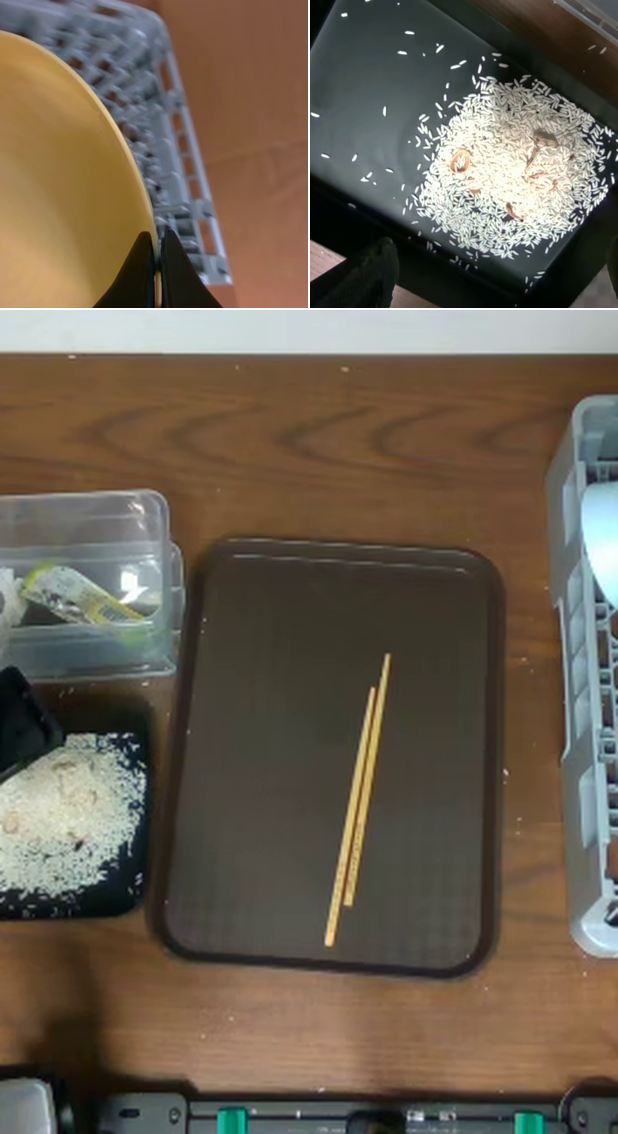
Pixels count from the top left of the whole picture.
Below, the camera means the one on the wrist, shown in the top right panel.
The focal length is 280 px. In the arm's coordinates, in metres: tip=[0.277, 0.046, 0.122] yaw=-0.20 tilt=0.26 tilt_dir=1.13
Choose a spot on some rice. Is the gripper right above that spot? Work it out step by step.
Rice: pixel (516, 168)
Going straight down, the gripper lands at: (489, 162)
Offset right in the picture ≈ 0.020 m
Offset up in the picture ≈ -0.005 m
Picture right, in the arm's axes = (cos(yaw), sin(yaw)) = (cos(-0.20), sin(-0.20)) = (0.980, -0.199)
Picture up, in the arm's axes = (-sin(yaw), cos(yaw)) = (0.199, 0.980)
Move = offset right × picture right + offset up × picture up = 0.020 × (0.980, -0.199) + (-0.005) × (0.199, 0.980) = (0.019, -0.009) m
Goal = tip + move = (0.277, 0.046) + (0.019, -0.009) = (0.296, 0.037) m
Distance to move = √(0.019² + (-0.009)²) = 0.021 m
Lined up (within 0.02 m)? 0.021 ≥ 0.02, so no
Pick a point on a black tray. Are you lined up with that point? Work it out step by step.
Black tray: pixel (334, 90)
Going straight down, the gripper lands at: (489, 162)
Offset right in the picture ≈ -0.114 m
Offset up in the picture ≈ 0.054 m
Picture right, in the arm's axes = (cos(yaw), sin(yaw)) = (cos(-0.20), sin(-0.20)) = (0.980, -0.199)
Picture up, in the arm's axes = (-sin(yaw), cos(yaw)) = (0.199, 0.980)
Move = offset right × picture right + offset up × picture up = -0.114 × (0.980, -0.199) + 0.054 × (0.199, 0.980) = (-0.101, 0.076) m
Goal = tip + move = (0.277, 0.046) + (-0.101, 0.076) = (0.176, 0.122) m
Distance to move = √((-0.101)² + 0.076²) = 0.126 m
Lined up (within 0.02 m)? 0.126 ≥ 0.02, so no
